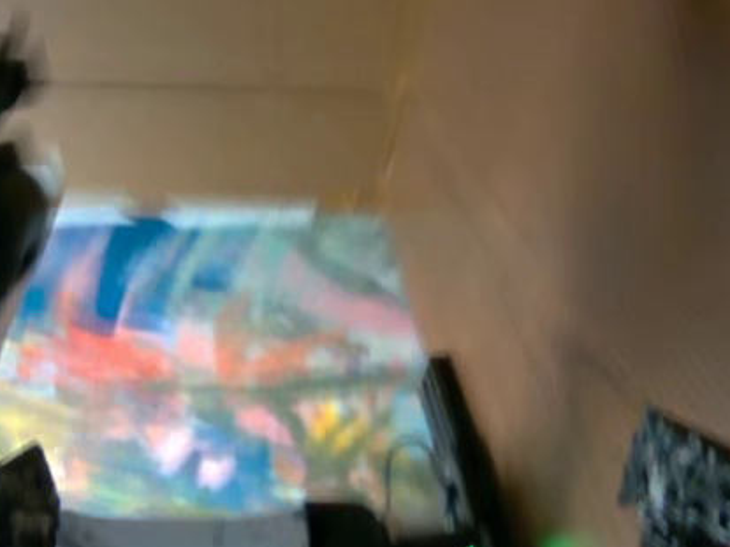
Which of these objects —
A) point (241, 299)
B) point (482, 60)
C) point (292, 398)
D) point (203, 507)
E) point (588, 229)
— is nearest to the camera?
point (588, 229)

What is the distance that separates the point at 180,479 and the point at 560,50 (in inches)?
53.18

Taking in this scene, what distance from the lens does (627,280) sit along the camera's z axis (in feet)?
1.08

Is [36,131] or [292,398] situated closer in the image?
[36,131]

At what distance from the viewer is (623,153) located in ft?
1.09

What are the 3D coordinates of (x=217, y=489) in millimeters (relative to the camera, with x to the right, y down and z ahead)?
(-388, 567, 1472)

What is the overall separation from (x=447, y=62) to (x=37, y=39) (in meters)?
0.50

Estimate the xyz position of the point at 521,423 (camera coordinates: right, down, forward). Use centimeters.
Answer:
(11.9, 11.5, 45.0)

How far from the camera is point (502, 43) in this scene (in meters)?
0.48

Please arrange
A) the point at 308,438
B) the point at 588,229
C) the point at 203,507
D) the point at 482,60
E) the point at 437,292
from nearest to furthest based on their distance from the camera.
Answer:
the point at 588,229, the point at 482,60, the point at 437,292, the point at 308,438, the point at 203,507

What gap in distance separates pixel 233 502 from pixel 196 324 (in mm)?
709

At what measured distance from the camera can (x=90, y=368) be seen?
43.11 inches

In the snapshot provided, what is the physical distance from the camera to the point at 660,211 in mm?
305

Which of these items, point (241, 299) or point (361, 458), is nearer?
point (241, 299)

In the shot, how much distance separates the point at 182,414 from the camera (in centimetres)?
123.3

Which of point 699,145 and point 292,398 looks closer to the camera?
point 699,145

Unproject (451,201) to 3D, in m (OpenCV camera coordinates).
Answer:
(0.087, -0.074, 0.592)

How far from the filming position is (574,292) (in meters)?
0.38

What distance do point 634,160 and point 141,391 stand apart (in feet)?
3.56

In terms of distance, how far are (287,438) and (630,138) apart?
1.18 m

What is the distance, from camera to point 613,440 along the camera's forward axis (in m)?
0.34

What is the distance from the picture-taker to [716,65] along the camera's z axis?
0.881 ft

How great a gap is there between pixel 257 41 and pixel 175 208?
29.7 cm
